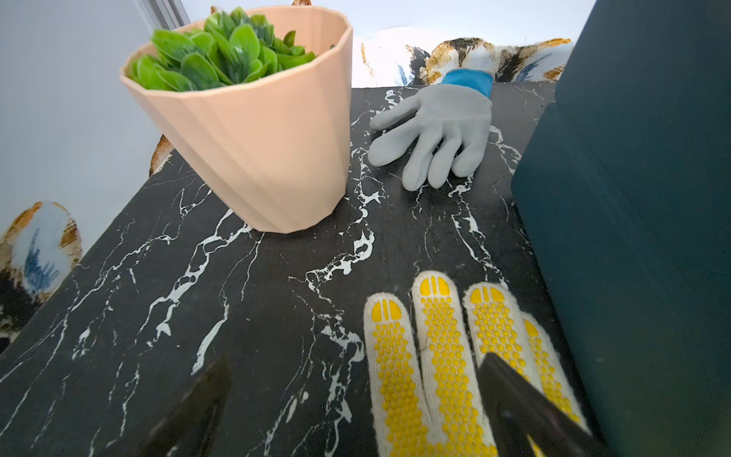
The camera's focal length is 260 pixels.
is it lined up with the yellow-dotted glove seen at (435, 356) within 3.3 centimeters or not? no
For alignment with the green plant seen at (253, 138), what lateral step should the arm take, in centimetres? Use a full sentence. The side-to-side move that centers the gripper on the green plant seen at (253, 138) is 5.4 centimeters left.
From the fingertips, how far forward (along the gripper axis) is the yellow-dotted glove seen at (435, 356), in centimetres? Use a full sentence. Projected onto the approach axis, the distance from the fingertips to the yellow-dotted glove seen at (435, 356) comes to 3.6 centimeters.
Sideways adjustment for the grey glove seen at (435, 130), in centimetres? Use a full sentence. I need to move sideways to line up with the grey glove seen at (435, 130), and the move is 7.8 centimeters right.
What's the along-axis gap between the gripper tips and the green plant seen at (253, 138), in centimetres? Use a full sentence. The axial distance from the jaws to the green plant seen at (253, 138) is 7.6 centimeters.
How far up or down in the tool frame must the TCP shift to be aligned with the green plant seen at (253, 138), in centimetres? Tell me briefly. Move the gripper 6.5 centimeters up.
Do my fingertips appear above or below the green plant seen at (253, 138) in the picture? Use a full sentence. The fingertips appear below the green plant seen at (253, 138) in the picture.
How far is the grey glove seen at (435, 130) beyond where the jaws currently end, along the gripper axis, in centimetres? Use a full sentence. The along-axis distance from the fingertips to the grey glove seen at (435, 130) works out to 20.3 centimeters.
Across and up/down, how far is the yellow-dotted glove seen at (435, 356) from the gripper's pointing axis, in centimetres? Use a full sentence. It's 4.5 centimeters right and 4.2 centimeters down in the gripper's frame.
